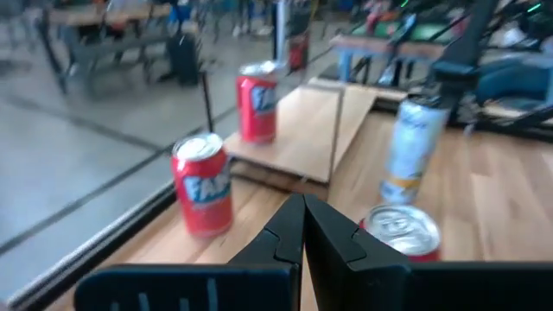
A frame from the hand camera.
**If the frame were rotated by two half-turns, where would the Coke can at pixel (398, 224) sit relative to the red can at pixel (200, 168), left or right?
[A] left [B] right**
B

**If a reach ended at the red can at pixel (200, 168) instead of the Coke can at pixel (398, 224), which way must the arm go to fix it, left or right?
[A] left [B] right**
B

